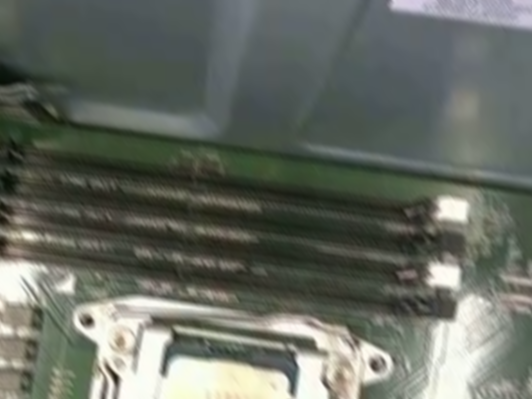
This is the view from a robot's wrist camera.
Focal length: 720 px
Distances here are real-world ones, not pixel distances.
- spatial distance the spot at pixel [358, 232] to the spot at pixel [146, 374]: 83 mm
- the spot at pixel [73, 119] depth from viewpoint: 239 mm
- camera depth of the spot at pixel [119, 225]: 230 mm
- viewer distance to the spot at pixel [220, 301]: 231 mm
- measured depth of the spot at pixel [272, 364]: 226 mm
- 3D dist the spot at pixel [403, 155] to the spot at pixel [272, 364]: 78 mm
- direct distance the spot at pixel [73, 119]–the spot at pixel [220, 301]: 79 mm
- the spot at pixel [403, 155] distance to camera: 238 mm
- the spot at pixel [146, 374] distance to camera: 218 mm
